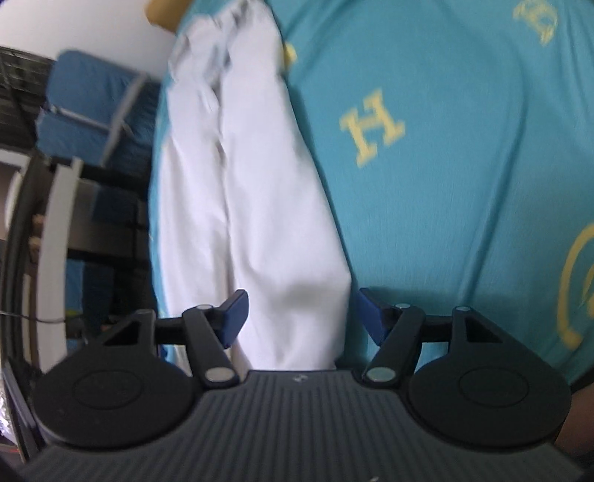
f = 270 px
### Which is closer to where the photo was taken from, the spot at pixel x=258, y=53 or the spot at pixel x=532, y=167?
The spot at pixel x=532, y=167 sits closer.

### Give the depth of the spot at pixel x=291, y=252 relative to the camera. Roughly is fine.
0.20 m, roughly.

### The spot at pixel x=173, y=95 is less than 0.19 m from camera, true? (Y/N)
N

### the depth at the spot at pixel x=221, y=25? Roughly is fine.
Maybe 0.36 m.

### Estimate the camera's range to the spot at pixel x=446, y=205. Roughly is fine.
It's about 0.15 m away.

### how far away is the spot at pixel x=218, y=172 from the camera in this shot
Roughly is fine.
About 0.29 m from the camera.

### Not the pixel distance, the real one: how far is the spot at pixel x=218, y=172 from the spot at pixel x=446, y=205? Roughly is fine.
About 0.23 m, straight-line.

